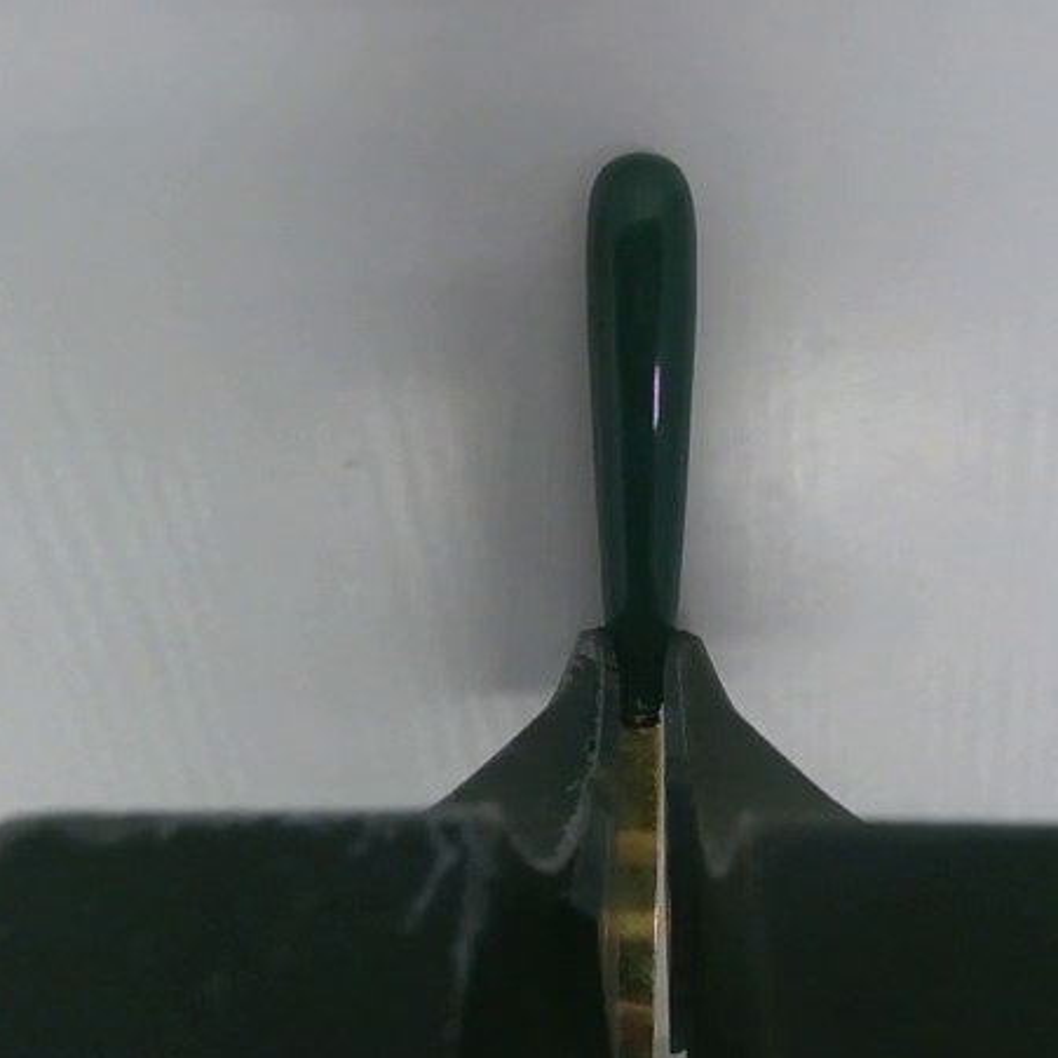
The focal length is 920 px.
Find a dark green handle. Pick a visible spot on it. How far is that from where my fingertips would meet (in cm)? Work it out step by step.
Where the fingertips would meet: pixel (646, 654), depth: about 14.9 cm
Dark green handle: pixel (639, 256), depth: about 12.1 cm
Forward = object depth - fingertip depth = 12.1 - 14.9 = -2.8 cm
Right of the fingertips: about -0.1 cm
Down from the fingertips: about -5.6 cm
Straight-line distance = sqrt(forward^2 + right^2 + down^2) = sqrt((-2.8)^2 + (-0.1)^2 + (-5.6)^2) = 6.3 cm
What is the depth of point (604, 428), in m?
0.13
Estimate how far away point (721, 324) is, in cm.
13.5
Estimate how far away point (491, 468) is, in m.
0.14
